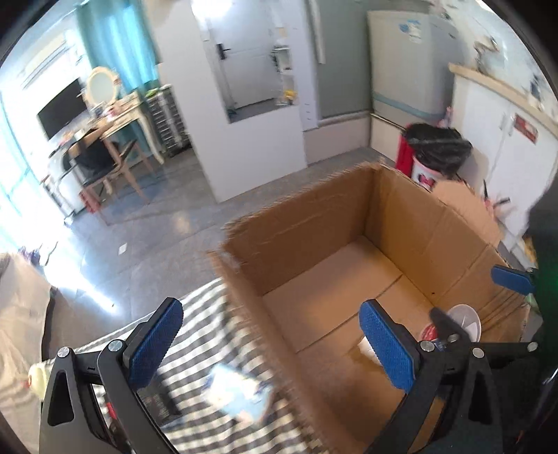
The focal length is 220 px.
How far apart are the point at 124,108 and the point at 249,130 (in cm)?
165.2

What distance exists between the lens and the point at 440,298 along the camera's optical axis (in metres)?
0.24

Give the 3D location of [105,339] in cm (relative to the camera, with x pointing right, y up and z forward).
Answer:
(-29.1, -17.7, 26.2)

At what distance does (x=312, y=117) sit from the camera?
116.3 centimetres

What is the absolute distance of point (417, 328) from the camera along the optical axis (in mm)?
241

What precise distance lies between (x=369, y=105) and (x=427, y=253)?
146.8cm

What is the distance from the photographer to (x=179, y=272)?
39.59 inches

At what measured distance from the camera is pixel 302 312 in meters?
0.30

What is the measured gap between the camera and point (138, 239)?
1243mm

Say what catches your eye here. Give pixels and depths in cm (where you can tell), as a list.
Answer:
- blurred light-blue packet [236, 390]: 18.2 cm
- striped cloth [195, 335]: 24.8 cm
- tub [466, 319]

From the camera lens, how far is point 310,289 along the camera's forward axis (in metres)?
0.32

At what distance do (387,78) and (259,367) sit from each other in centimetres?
153.1

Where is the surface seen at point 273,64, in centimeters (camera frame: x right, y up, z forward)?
(4.0, 251.7, 235.9)

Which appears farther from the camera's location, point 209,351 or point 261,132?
point 261,132

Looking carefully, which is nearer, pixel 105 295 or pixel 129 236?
pixel 105 295

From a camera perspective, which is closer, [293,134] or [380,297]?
[380,297]

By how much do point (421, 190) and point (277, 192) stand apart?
1074 mm

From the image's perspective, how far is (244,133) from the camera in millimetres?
1041
